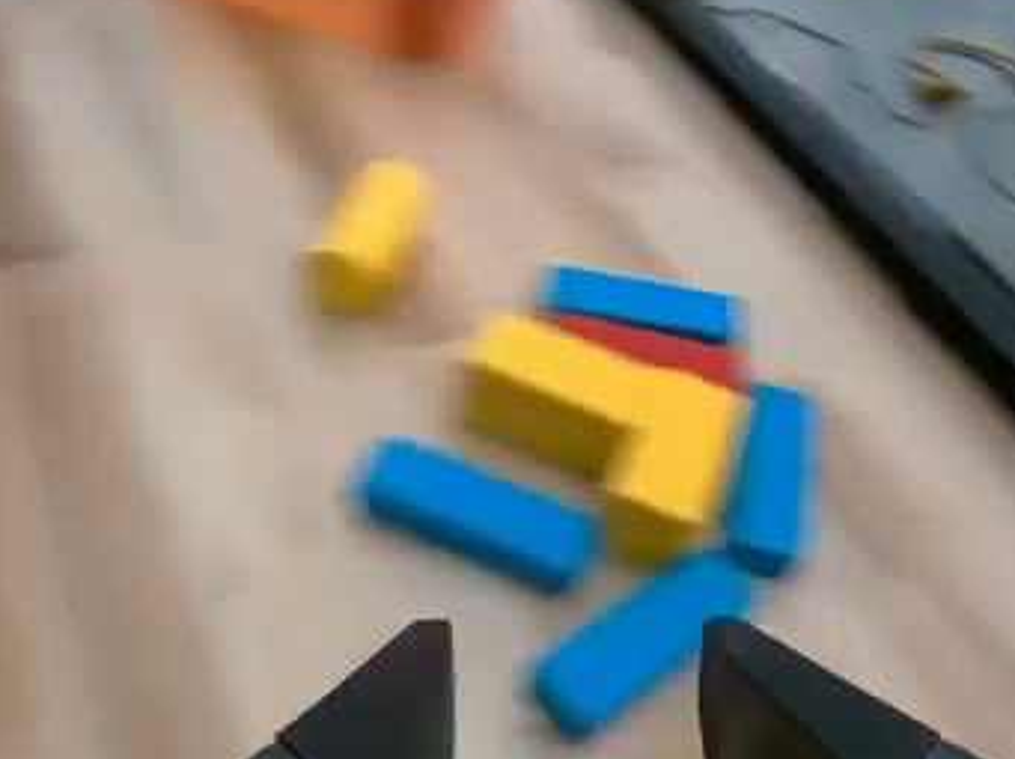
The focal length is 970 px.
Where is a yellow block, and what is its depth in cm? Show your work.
Position in the image: (376, 227)
Opposite edges: (330, 214), (406, 261)
Size in pixels = sqrt((406 - 330)^2 + (261 - 214)^2) = 89 px
Physical size ≈ 3.3 cm
Distance = focal length * physical size / size in pixels = 970 * 3.3 / 89 = 36.0 cm
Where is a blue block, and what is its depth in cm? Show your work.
Position in the image: (605, 668)
Opposite edges: (619, 604), (669, 675)
Size in pixels = sqrt((669 - 619)^2 + (675 - 604)^2) = 87 px
Physical size ≈ 2.5 cm
Distance = focal length * physical size / size in pixels = 970 * 2.5 / 87 = 27.9 cm
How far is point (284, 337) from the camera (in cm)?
35.7
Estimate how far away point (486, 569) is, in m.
0.310
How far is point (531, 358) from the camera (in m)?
0.326
